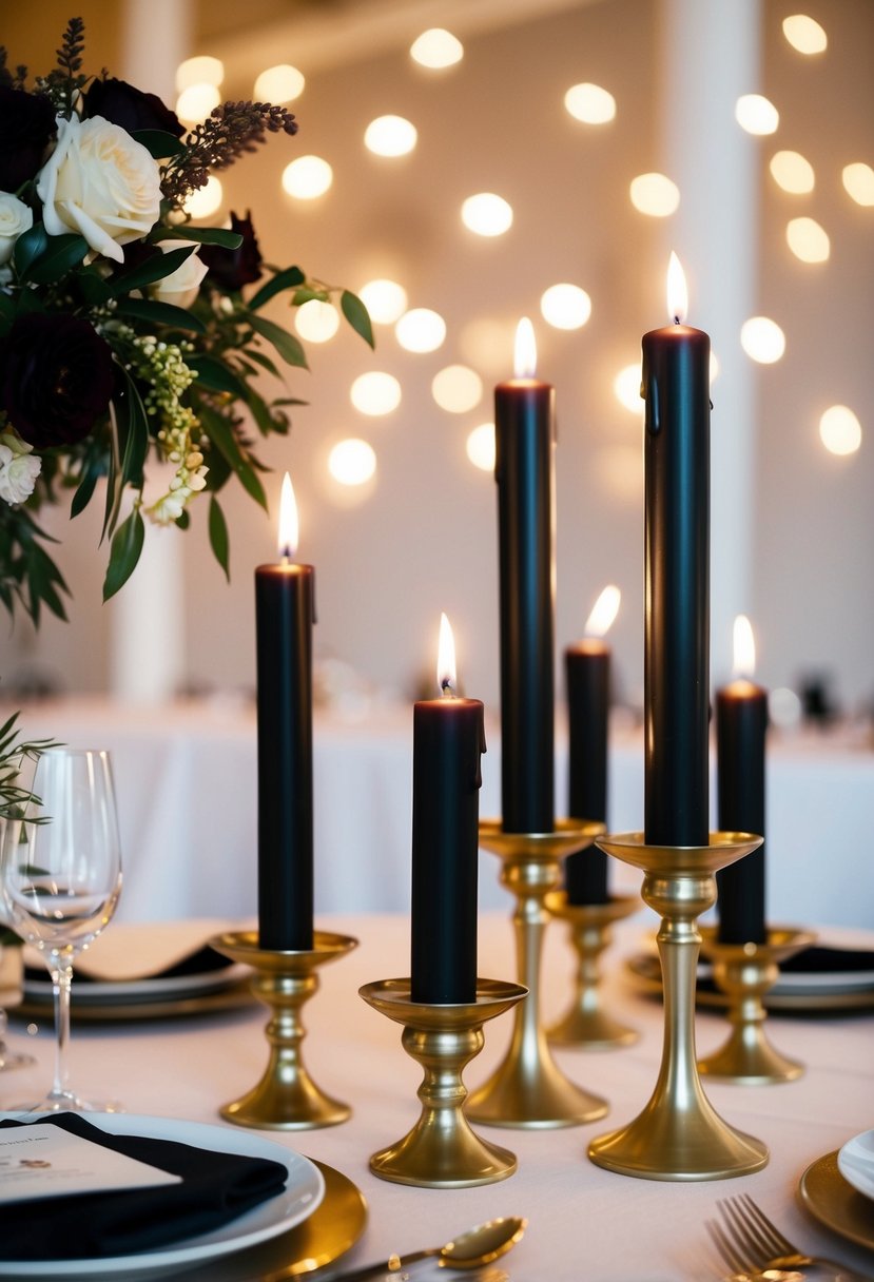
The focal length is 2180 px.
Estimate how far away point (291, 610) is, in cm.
103.8
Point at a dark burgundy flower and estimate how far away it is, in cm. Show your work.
Pixel: (130, 108)
Opposite edges: (86, 91), (183, 127)
Span in pixels = √((183 − 86)² + (127 − 91)²) = 103 px
Real span ≈ 4.9 cm
Distance = focal length × real span / span in pixels = 2180 × 4.9 / 103 = 103.7 cm
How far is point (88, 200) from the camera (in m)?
0.987
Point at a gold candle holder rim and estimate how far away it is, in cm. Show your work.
Pixel: (440, 1012)
Opposite edges: (364, 1001), (527, 995)
Span in pixels = √((527 − 364)² + (1001 − 995)²) = 163 px
Real span ≈ 6.8 cm
Distance = focal length × real span / span in pixels = 2180 × 6.8 / 163 = 90.9 cm
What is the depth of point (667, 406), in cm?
96.2
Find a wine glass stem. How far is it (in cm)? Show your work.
Pixel: (61, 1020)
Opposite edges: (60, 1093), (61, 959)
Span in pixels = √((61 − 60)² + (1093 − 959)²) = 134 px
Real span ≈ 6.4 cm
Distance = focal length × real span / span in pixels = 2180 × 6.4 / 134 = 104.1 cm
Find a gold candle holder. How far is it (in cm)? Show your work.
Pixel: (678, 1084)
Opposite edges: (678, 1179), (681, 848)
Span in pixels = √((681 − 678)² + (1179 − 848)²) = 331 px
Real span ≈ 14.5 cm
Distance = focal length × real span / span in pixels = 2180 × 14.5 / 331 = 95.5 cm
